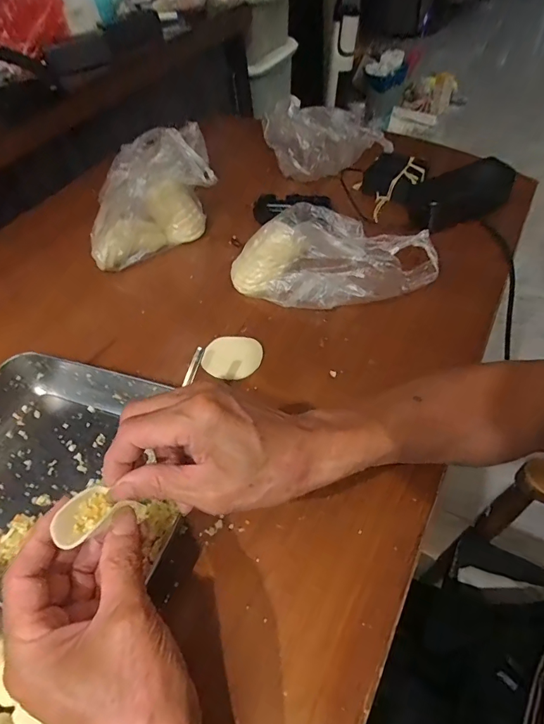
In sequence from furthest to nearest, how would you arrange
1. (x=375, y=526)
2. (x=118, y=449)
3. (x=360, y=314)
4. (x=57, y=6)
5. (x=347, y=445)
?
1. (x=57, y=6)
2. (x=360, y=314)
3. (x=375, y=526)
4. (x=347, y=445)
5. (x=118, y=449)

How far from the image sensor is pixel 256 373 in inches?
17.74

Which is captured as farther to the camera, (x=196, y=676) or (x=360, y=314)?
(x=360, y=314)

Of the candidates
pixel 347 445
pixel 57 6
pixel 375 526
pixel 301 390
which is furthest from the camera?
pixel 57 6

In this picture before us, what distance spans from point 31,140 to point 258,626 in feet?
3.021

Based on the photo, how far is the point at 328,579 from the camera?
0.321m

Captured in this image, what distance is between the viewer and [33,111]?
0.804 metres

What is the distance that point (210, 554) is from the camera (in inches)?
13.32

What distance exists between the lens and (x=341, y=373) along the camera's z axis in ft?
1.459

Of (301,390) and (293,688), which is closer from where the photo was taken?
(293,688)

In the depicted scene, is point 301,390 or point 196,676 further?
point 301,390

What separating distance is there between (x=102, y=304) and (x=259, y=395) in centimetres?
31.0

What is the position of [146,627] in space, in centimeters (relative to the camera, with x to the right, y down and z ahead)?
(-6.4, 13.5, 21.4)

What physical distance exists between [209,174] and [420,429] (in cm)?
43.3

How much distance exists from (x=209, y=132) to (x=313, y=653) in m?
1.082

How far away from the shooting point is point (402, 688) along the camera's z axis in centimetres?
41.7

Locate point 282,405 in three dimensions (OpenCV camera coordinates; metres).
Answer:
(0.011, 0.044, 0.423)

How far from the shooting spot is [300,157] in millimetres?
653

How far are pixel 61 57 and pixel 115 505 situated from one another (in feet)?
3.482

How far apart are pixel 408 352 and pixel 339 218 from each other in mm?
200

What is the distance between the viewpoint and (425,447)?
32.3 centimetres

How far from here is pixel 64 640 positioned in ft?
0.684

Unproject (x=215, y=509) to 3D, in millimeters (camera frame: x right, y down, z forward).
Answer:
(-34, 88, 251)
